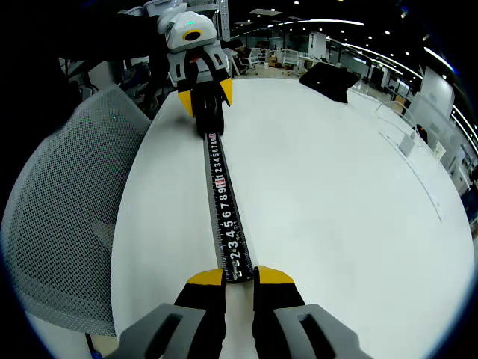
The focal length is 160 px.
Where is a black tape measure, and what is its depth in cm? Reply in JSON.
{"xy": [231, 244], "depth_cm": 12.9}
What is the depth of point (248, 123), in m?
0.273
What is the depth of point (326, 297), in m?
0.104
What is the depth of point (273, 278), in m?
0.086
